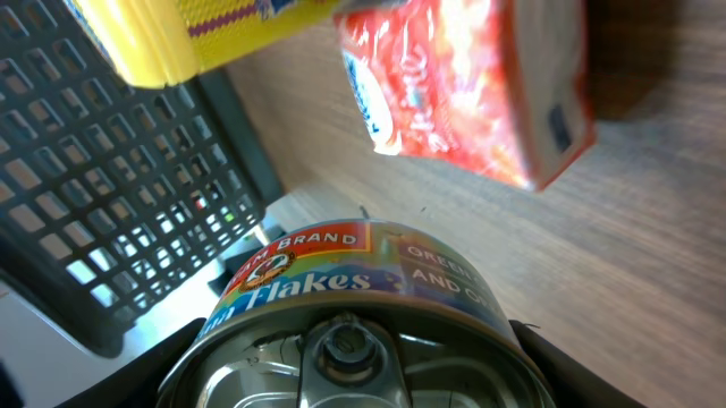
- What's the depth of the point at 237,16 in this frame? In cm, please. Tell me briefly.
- Measured from the camera, the point at 237,16 is 11.1 centimeters away.
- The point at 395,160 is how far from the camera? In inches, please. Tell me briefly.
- From the viewpoint of this photo, the point at 395,160 is 7.8 inches away.
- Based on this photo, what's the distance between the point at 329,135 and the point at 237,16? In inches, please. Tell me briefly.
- The straight-line distance between the point at 329,135 and the point at 237,16 is 5.6 inches.
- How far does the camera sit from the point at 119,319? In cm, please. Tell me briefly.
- The point at 119,319 is at a depth of 41.4 centimeters.
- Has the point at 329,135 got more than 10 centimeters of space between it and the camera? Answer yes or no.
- Yes.
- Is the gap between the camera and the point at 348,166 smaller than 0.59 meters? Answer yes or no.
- Yes.
